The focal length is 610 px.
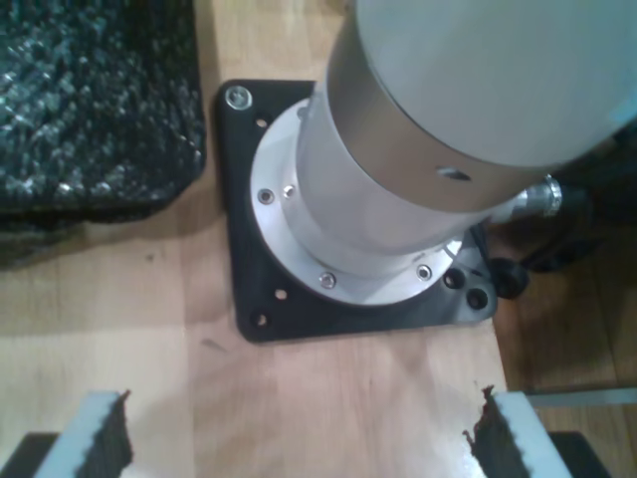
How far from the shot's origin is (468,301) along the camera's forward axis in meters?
0.338

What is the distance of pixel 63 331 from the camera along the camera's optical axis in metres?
0.288

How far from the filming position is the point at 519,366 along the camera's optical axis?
111.5cm

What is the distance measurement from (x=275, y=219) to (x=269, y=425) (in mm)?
102

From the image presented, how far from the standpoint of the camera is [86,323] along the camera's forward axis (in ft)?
0.956

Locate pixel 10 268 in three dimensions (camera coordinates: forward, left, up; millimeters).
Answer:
(283, 143, -11)

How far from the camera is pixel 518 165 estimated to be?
181 millimetres

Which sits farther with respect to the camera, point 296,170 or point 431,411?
point 431,411

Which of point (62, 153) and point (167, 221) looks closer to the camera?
point (62, 153)

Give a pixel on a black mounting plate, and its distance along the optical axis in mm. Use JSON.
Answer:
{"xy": [260, 299], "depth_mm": 308}

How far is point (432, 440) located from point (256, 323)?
0.110m

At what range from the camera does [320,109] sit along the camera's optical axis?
0.232 metres

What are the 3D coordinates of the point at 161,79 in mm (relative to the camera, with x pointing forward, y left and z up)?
(234, 61, 63)

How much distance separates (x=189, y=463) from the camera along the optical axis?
0.286 m

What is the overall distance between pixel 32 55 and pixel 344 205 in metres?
0.128

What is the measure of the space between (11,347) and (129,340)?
0.052m

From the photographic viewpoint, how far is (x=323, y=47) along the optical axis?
0.365 meters

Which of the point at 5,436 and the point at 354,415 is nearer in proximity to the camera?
the point at 5,436
